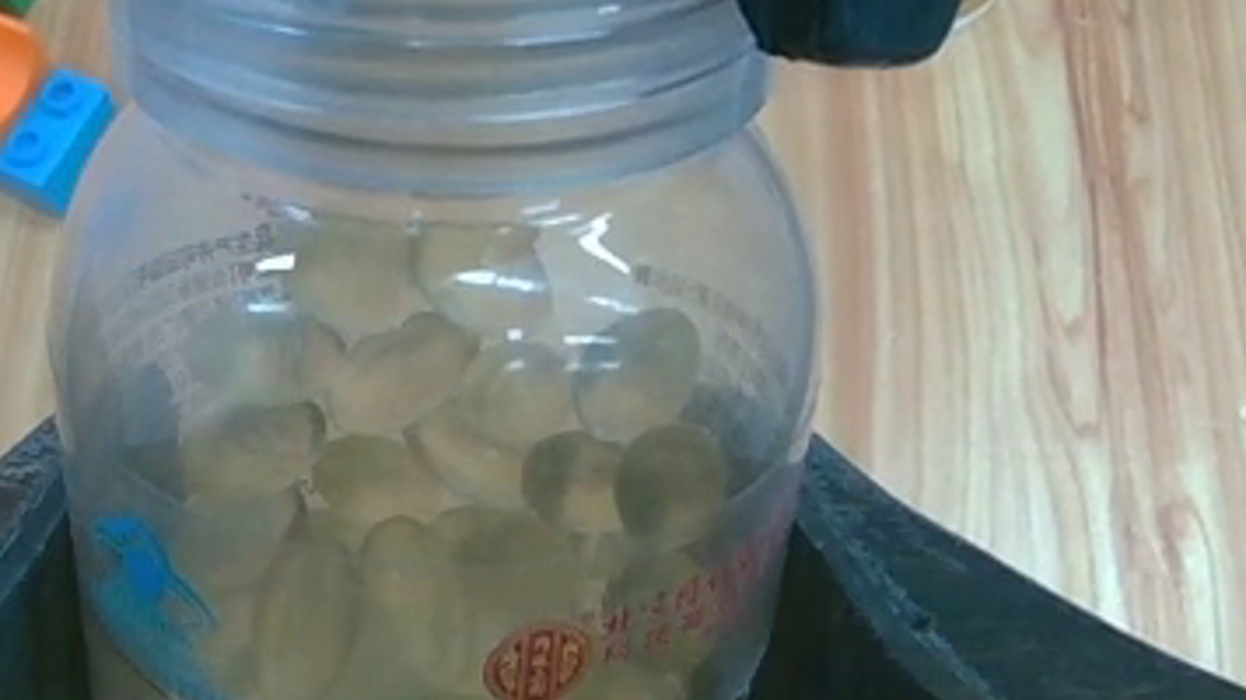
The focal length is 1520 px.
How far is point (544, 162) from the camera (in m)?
0.07
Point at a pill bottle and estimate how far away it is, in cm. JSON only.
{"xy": [435, 330], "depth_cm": 7.6}
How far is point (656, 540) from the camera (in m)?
0.08
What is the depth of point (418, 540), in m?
0.08
